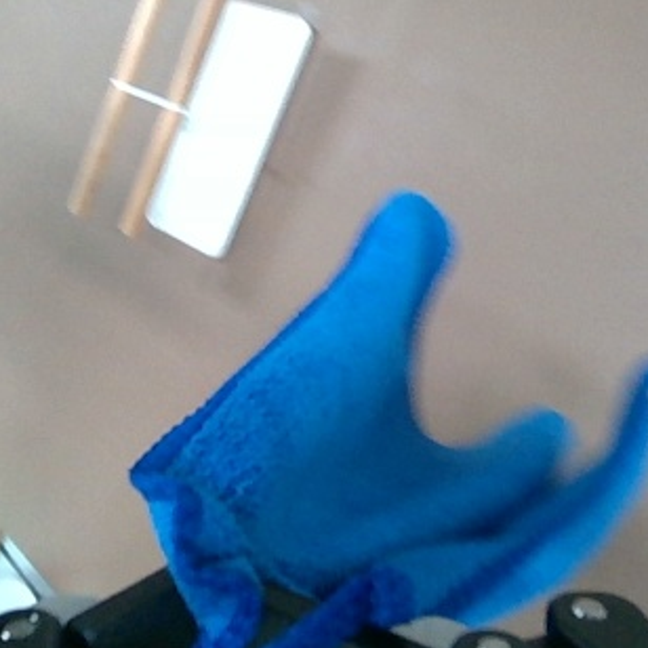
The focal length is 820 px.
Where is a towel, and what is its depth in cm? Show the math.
Pixel: (308, 484)
Endpoints: (254, 358), (513, 607)
Apparent size = √((513 − 254)² + (607 − 358)²) = 359 px
True size ≈ 6.8 cm
Distance = focal length × true size / apparent size = 820 × 6.8 / 359 = 15.5 cm
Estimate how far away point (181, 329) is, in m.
0.81
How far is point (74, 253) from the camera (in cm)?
91.3
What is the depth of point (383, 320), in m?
0.18
